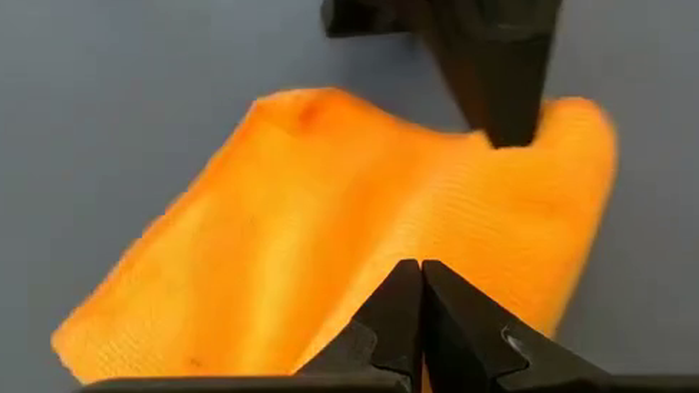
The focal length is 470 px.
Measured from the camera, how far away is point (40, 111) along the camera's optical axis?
0.264 metres

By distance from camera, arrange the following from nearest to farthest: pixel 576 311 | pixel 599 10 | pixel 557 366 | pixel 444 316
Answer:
pixel 557 366
pixel 444 316
pixel 576 311
pixel 599 10

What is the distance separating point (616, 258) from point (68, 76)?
29.8 cm

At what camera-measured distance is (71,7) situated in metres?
0.314

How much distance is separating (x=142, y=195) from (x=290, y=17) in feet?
0.431

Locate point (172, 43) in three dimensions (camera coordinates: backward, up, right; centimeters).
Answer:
(-27.7, 8.9, -10.3)

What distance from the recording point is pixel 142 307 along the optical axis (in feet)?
0.580

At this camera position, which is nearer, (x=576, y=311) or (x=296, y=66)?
(x=576, y=311)

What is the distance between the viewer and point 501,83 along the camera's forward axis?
16.4 centimetres

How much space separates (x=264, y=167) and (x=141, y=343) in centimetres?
8.2

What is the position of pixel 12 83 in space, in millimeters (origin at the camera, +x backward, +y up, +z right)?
(-280, 66, -196)

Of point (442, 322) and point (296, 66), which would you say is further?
point (296, 66)

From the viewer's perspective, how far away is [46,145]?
24.8 centimetres

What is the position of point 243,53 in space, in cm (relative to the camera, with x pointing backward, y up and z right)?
(-26.2, 7.9, -5.9)

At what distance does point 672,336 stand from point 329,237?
0.123 metres

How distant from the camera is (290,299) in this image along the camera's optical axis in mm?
169

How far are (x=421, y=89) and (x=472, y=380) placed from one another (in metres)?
0.180

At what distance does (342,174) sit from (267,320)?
65 millimetres

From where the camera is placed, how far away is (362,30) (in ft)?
0.755

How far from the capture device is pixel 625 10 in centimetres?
23.1

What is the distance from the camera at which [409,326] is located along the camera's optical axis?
0.072m

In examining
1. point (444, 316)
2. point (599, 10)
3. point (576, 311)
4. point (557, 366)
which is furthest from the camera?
point (599, 10)
